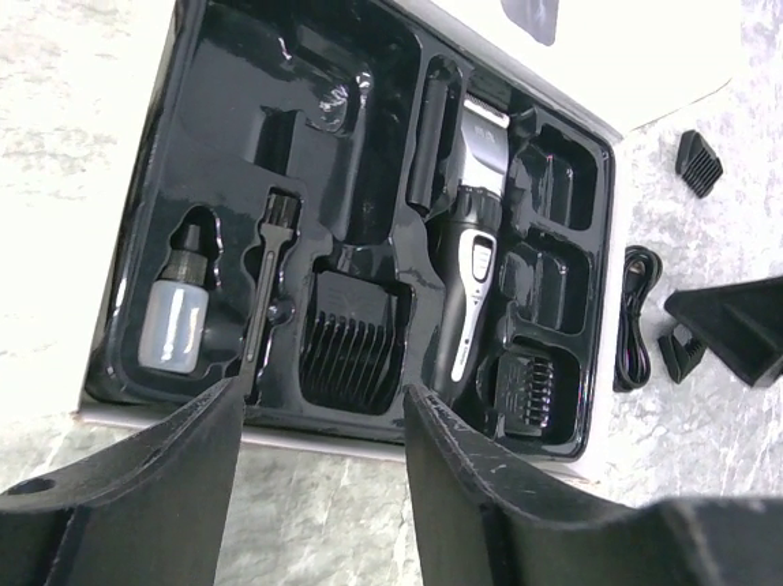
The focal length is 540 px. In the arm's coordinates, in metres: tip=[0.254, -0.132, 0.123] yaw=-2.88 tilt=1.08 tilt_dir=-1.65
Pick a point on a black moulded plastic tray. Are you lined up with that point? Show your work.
Black moulded plastic tray: at (293, 96)
Where the gripper would land, going straight down: (201, 387)
Error right in the image ≈ 0.031 m
Error up in the image ≈ 0.140 m
Image right, in the arm's axes = (cos(yaw), sin(yaw)) = (cos(-2.88), sin(-2.88)) = (-0.966, -0.259)
Image up, in the arm's axes = (-sin(yaw), cos(yaw)) = (0.259, -0.966)
Move = error right × image right + error up × image up = 0.031 × (-0.966, -0.259) + 0.140 × (0.259, -0.966) = (0.006, -0.143) m
New position = tip + move = (0.254, -0.132) + (0.006, -0.143) = (0.260, -0.275) m
Length of the move = √(0.006² + (-0.143)²) = 0.143 m
Lined up (within 0.02 m)? 0.143 ≥ 0.02, so no
